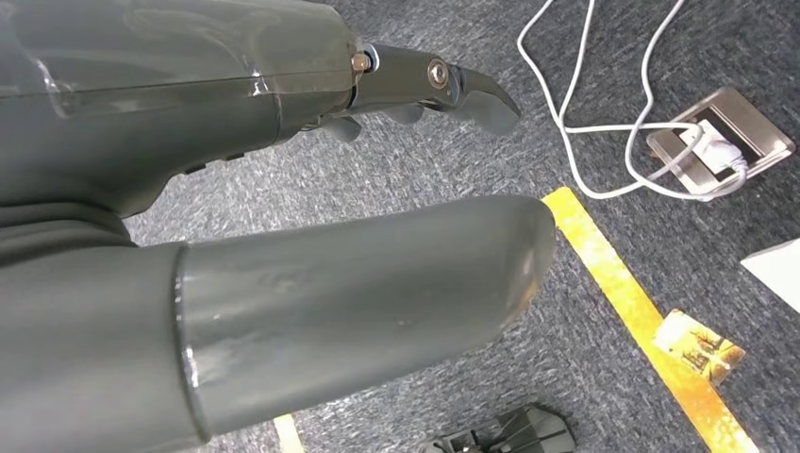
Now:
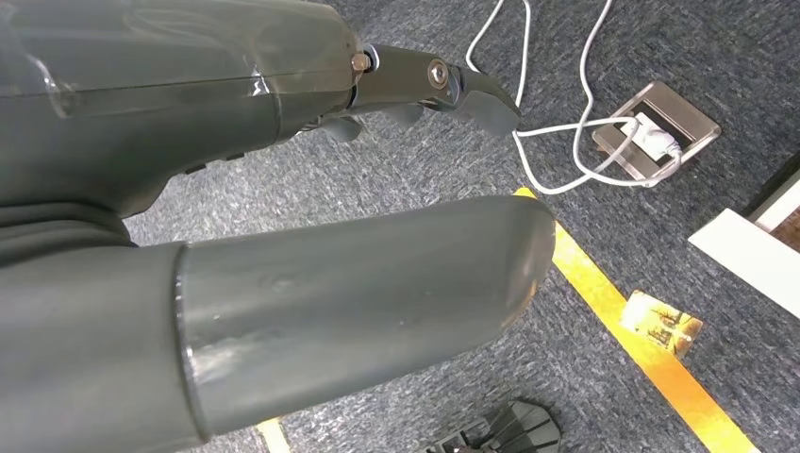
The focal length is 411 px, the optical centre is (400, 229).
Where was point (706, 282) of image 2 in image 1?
[754, 310]
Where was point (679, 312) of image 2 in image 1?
[720, 338]
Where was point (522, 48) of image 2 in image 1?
[580, 37]
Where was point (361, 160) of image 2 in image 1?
[394, 140]
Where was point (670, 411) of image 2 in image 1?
[696, 439]
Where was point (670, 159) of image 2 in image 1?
[732, 173]
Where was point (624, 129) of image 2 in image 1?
[683, 136]
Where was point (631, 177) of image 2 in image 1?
[685, 189]
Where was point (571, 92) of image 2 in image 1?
[629, 89]
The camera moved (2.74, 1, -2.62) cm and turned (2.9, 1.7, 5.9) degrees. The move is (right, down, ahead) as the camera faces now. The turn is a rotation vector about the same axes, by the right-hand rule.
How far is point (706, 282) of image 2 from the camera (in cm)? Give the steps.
Same point in image 1: (754, 310)
Lens distortion: small
With the camera's turn undone = (754, 310) rotated by (-2.9, -1.7, -5.9) degrees = (744, 294)
Shift in x = 744 - 706 = 38 px
Pixels from centre = 744 - 400 = 344 px
Depth = (focal length * move right - pixels from centre * move ahead) / shift = (411 * 2.74 - 344 * (-2.62)) / 38 = (1126.14 - (-901.28)) / 38 = 2027.42 / 38 = 53.4 cm
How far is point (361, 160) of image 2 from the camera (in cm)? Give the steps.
Same point in image 1: (394, 140)
Lens distortion: small
With the camera's turn undone = (394, 140) rotated by (-2.9, -1.7, -5.9) degrees = (374, 163)
Shift in x = 374 - 361 = 13 px
Pixels from centre = 374 - 400 = -26 px
Depth = (focal length * move right - pixels from centre * move ahead) / shift = (411 * 2.74 - (-26) * (-2.62)) / 13 = (1126.14 - 68.12) / 13 = 1058.02 / 13 = 81.4 cm
